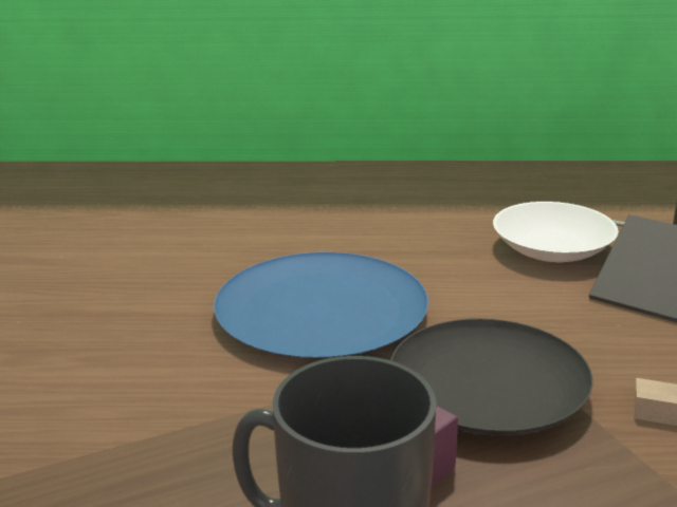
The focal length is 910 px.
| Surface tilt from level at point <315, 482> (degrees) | 89 |
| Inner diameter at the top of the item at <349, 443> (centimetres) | 8.5 |
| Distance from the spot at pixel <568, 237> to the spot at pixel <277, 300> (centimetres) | 32.2 |
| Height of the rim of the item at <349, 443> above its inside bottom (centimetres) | 10.8 |
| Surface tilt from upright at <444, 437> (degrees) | 0 |
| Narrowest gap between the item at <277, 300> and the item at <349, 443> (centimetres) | 15.7 |
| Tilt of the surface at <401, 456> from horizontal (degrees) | 90 |
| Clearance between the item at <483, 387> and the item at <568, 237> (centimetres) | 13.3 |
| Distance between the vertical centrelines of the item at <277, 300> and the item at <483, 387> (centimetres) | 18.3 |
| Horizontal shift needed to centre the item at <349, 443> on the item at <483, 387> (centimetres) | 19.8 |
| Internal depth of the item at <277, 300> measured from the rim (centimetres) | 1.1 |
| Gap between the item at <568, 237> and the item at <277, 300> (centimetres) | 10.9 |
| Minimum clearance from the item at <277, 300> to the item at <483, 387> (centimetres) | 1.2 |
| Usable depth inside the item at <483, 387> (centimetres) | 1.7 |
